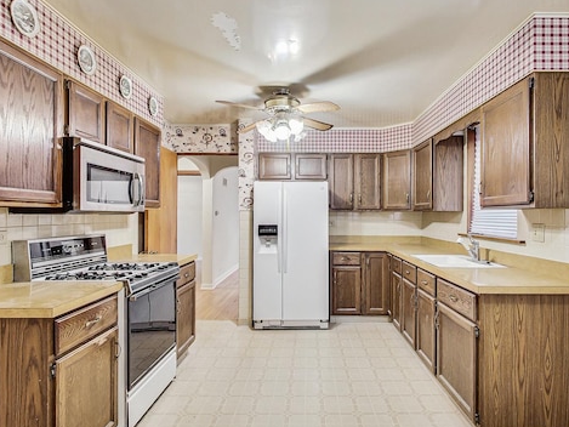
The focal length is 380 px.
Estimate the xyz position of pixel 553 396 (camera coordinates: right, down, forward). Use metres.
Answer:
(1.49, 1.00, 2.09)

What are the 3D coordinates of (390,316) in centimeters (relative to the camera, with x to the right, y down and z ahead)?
(121, 116, 435)

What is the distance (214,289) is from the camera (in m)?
6.29

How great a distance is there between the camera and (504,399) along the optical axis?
2102mm

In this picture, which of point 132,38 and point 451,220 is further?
point 451,220

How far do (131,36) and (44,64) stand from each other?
57 centimetres

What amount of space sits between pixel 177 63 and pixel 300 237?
2153mm

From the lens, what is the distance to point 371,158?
4.66 meters

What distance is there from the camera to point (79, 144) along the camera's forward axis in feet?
7.13

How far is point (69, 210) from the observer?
2237mm

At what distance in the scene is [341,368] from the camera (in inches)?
126

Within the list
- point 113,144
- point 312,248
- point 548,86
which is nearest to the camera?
point 548,86

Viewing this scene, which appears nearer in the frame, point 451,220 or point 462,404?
point 462,404

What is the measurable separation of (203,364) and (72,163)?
197cm

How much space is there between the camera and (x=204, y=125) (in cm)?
465

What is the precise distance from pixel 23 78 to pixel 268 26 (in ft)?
4.22

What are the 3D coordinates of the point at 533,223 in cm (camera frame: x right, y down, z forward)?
(167, 7, 253)

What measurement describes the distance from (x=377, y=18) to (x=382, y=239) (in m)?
3.21

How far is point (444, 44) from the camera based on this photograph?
238 centimetres

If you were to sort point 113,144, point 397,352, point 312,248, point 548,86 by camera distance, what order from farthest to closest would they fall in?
point 312,248
point 397,352
point 113,144
point 548,86

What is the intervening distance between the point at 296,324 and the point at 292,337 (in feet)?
0.80

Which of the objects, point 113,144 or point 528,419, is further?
point 113,144

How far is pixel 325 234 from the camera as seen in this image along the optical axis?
416 cm
